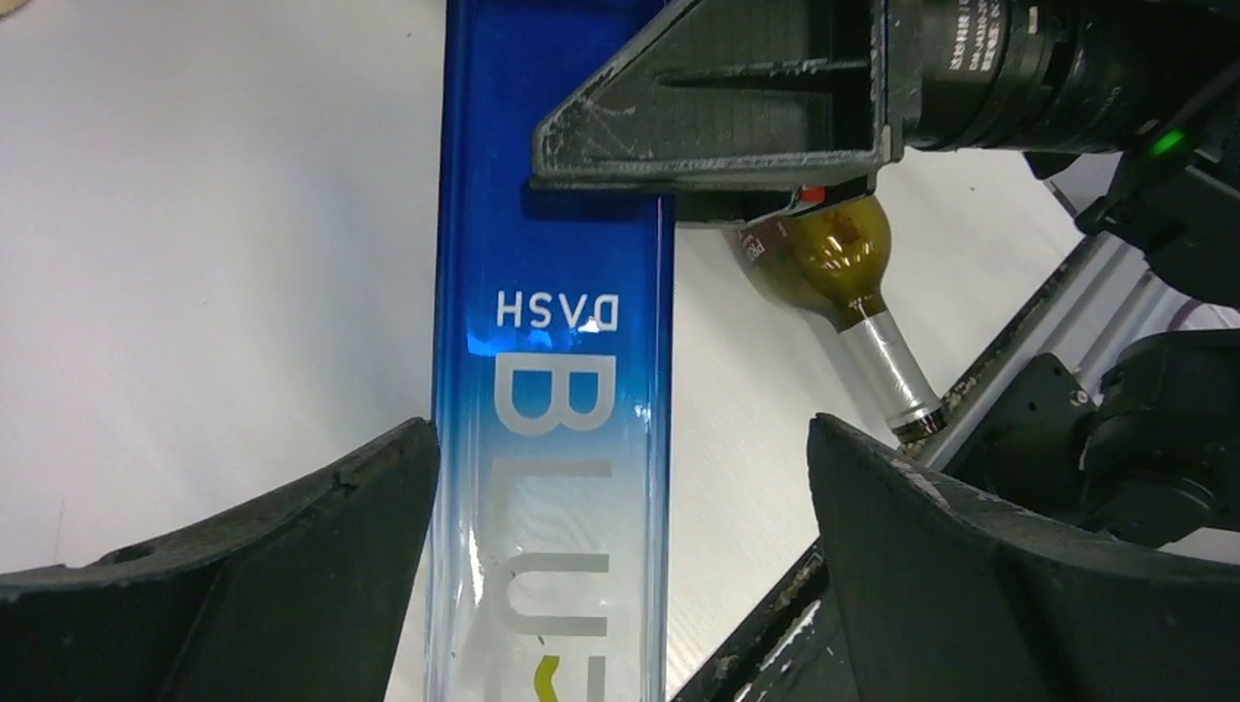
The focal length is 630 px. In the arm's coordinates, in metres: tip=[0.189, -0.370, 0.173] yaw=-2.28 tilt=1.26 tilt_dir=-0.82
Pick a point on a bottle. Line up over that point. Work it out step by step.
Bottle: pixel (819, 252)
Going straight down, the gripper lands at: (617, 435)
Offset right in the image ≈ 0.141 m
Offset up in the image ≈ 0.128 m
Image right, in the arm's axes = (cos(yaw), sin(yaw)) = (cos(-2.28), sin(-2.28)) = (-0.651, -0.759)
Image up, in the arm's axes = (-sin(yaw), cos(yaw)) = (0.759, -0.651)
Move = offset right × image right + offset up × image up = 0.141 × (-0.651, -0.759) + 0.128 × (0.759, -0.651) = (0.005, -0.190) m
Goal = tip + move = (0.189, -0.370) + (0.005, -0.190) = (0.194, -0.560) m
Distance to move = √(0.005² + (-0.190)²) = 0.190 m
Lined up before moving (within 0.02 m)? 0.190 ≥ 0.02, so no
